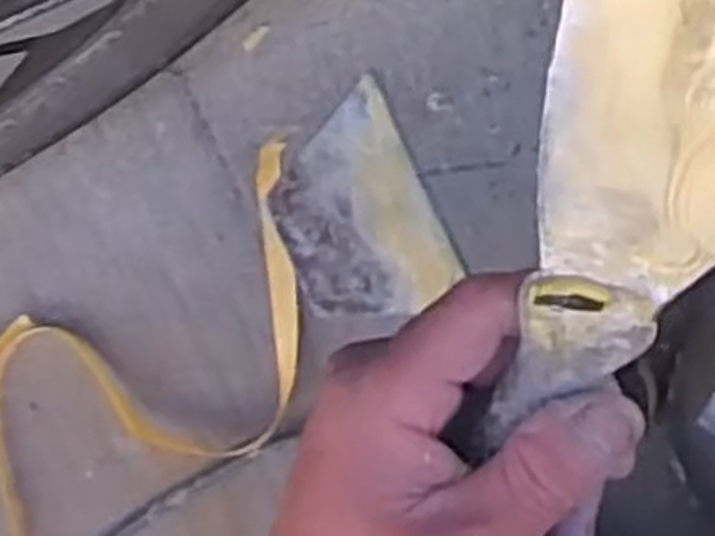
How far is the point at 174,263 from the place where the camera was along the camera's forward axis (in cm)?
67.2

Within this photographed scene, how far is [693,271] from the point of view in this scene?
11.82 inches

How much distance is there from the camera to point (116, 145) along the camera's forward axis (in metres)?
0.670

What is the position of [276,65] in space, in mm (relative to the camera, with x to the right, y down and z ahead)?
(-45, -112, 659)

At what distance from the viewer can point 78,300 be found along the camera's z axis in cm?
68.5

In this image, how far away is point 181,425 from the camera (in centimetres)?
69.7

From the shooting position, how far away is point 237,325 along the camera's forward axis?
677mm

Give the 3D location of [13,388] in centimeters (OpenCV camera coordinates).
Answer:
(-19.5, 6.8, 68.8)

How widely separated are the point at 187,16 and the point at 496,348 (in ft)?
0.884

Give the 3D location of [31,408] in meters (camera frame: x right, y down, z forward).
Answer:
(-0.185, 0.078, 0.689)

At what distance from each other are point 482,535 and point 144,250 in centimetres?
40.2

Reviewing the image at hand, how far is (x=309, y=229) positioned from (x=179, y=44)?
0.150m

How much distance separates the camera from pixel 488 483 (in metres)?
0.313

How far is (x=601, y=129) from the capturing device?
28.7 centimetres

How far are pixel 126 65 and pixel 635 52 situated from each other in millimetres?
341

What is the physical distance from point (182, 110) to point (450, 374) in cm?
38.1

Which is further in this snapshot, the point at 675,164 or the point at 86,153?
the point at 86,153

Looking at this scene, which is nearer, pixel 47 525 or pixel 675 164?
pixel 675 164

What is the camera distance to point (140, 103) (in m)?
0.665

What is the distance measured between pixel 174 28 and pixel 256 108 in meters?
0.126
